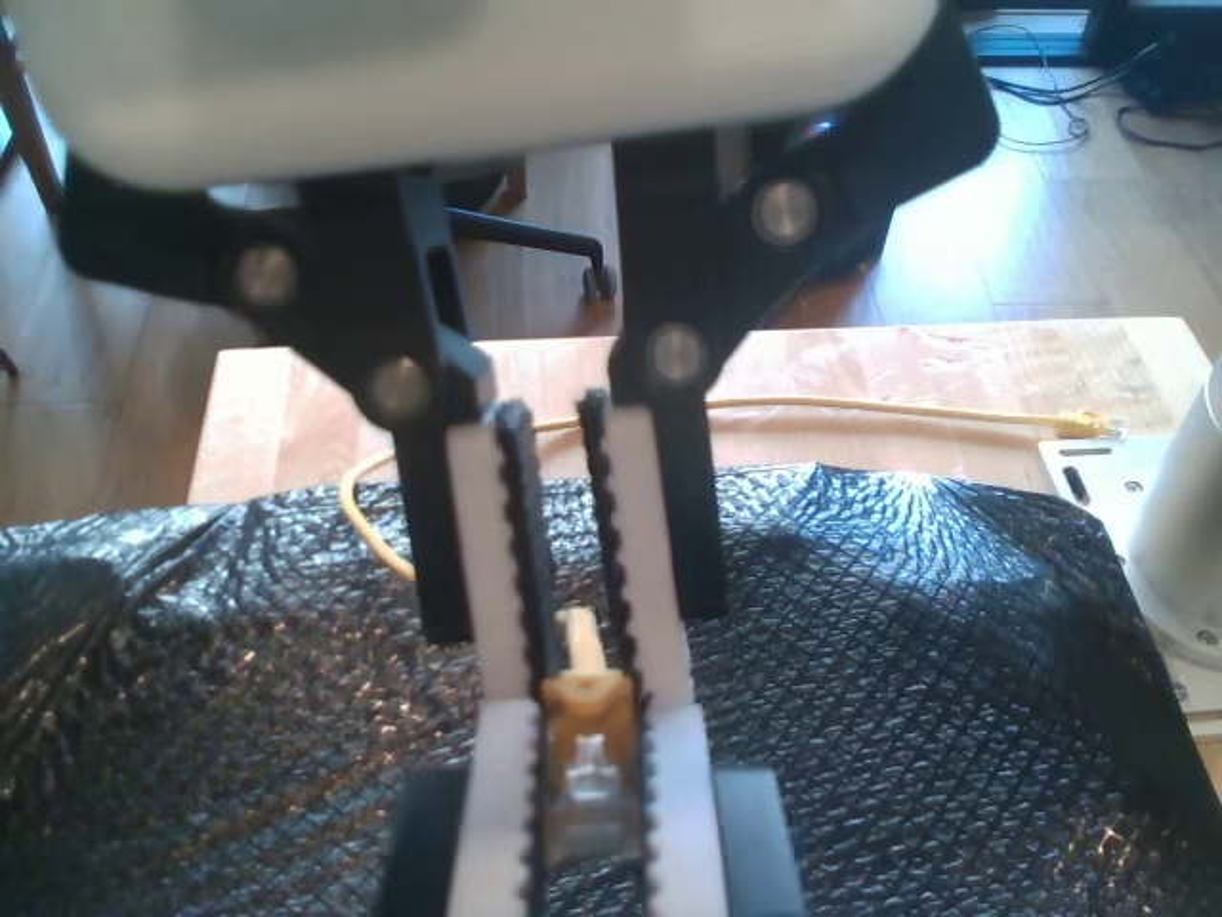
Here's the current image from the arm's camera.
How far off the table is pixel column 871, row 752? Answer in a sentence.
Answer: Relative to the table, the height of pixel column 871, row 752 is 61mm.
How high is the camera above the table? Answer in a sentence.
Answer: The lens's height over the table is 444mm.
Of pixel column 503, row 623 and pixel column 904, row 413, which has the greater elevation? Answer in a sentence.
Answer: The one that's higher is pixel column 503, row 623.
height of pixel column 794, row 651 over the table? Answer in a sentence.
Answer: Relative to the table, the height of pixel column 794, row 651 is 68mm.
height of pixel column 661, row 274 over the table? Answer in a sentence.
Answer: Relative to the table, the height of pixel column 661, row 274 is 374mm.
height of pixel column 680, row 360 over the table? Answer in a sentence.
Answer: Relative to the table, the height of pixel column 680, row 360 is 365mm.
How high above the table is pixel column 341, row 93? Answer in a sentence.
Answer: Relative to the table, the height of pixel column 341, row 93 is 401mm.
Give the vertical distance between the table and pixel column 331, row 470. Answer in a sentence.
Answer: Relative to the table, the height of pixel column 331, row 470 is 0mm.
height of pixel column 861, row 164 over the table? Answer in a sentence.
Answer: Pixel column 861, row 164 is 386mm above the table.
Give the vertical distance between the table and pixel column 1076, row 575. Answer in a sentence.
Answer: Relative to the table, the height of pixel column 1076, row 575 is 61mm.
